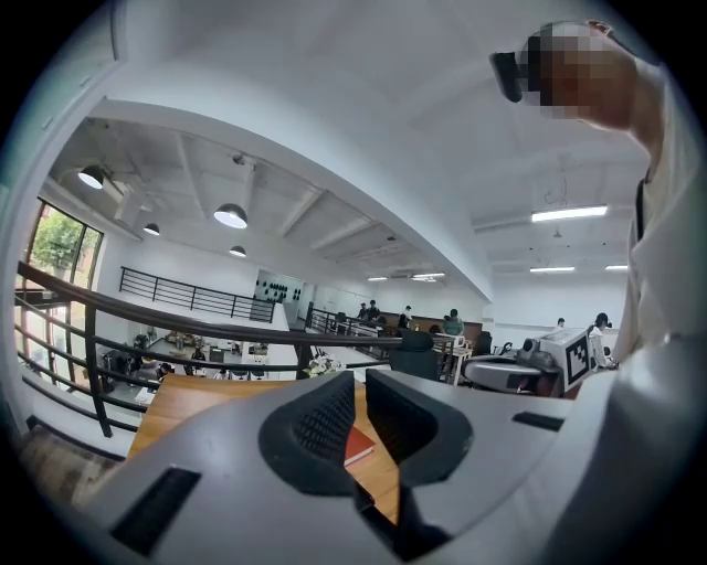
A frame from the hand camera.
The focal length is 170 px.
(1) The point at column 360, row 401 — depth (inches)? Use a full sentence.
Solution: Measured from the camera, the point at column 360, row 401 is 28.4 in away.
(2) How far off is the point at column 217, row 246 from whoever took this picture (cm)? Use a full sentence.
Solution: The point at column 217, row 246 appears at a camera distance of 485.4 cm.
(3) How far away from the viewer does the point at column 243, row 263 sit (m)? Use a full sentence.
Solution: The distance from the camera to the point at column 243, row 263 is 5.743 m.
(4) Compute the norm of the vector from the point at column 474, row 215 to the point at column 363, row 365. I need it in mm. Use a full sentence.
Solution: A straight line from the point at column 474, row 215 to the point at column 363, row 365 would be 3631 mm long.
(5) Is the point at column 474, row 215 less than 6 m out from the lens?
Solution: Yep.
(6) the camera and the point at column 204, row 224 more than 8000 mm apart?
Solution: Nope.
